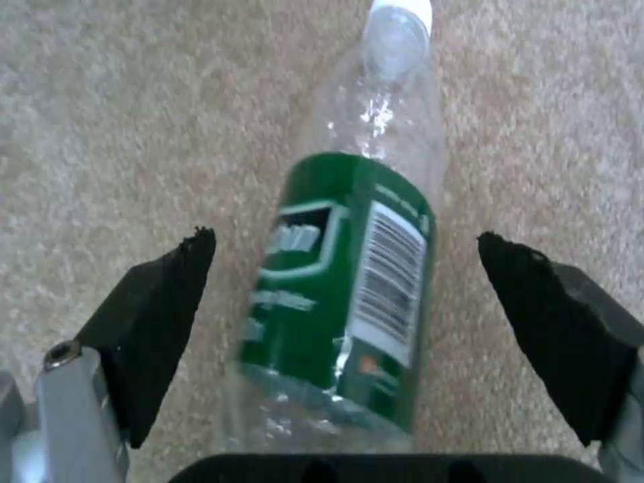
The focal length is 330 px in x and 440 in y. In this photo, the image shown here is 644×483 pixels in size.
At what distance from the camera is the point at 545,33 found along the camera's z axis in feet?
0.672

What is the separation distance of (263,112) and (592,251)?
0.607ft

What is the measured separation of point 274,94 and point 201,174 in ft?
0.171

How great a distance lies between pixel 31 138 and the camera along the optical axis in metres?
0.169

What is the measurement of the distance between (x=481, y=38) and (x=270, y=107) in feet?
0.442

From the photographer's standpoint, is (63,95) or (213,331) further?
(63,95)

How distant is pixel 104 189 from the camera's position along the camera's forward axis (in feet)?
0.539

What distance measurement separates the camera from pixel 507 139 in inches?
7.27

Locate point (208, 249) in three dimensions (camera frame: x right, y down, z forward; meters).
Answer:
(-0.041, 0.002, 0.117)

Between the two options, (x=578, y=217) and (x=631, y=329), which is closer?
(x=631, y=329)

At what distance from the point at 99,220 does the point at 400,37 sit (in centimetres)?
15.9

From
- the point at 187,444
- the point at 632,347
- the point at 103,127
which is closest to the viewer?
the point at 632,347

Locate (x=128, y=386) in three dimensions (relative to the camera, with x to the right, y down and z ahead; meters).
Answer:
(-0.043, 0.024, 0.073)

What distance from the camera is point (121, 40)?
186 millimetres

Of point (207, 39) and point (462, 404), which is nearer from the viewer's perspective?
point (462, 404)

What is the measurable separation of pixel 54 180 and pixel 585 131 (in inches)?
11.50

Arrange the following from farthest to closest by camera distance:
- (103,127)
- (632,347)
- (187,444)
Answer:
1. (103,127)
2. (187,444)
3. (632,347)

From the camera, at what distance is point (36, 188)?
16.2cm

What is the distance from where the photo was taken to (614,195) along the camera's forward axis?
7.13 inches

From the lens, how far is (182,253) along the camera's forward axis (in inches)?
3.99

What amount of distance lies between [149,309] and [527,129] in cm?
20.3

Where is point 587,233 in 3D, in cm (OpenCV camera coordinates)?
(14.3, -0.4, 17.5)

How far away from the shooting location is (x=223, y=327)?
0.497 ft
